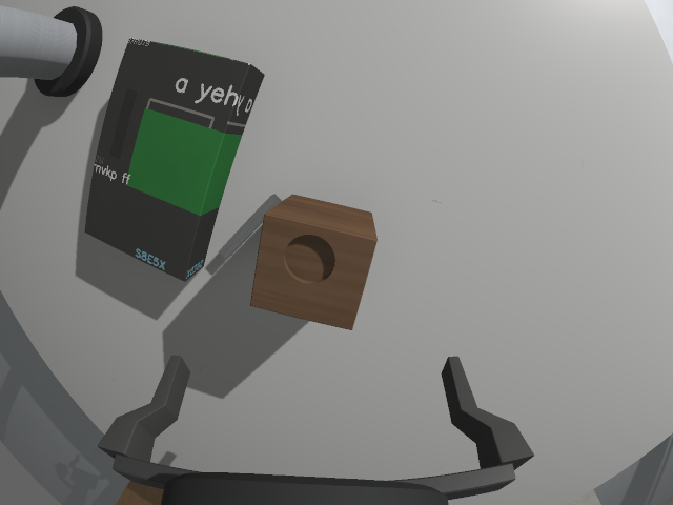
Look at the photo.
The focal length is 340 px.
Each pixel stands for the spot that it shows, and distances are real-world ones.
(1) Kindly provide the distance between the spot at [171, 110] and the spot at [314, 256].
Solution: roughly 5.6 inches
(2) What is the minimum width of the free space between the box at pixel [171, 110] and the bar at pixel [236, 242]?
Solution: roughly 0.5 inches
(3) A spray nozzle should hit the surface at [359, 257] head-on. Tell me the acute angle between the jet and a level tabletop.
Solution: roughly 90°
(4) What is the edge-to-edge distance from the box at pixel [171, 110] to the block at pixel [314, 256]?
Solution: roughly 2.0 inches
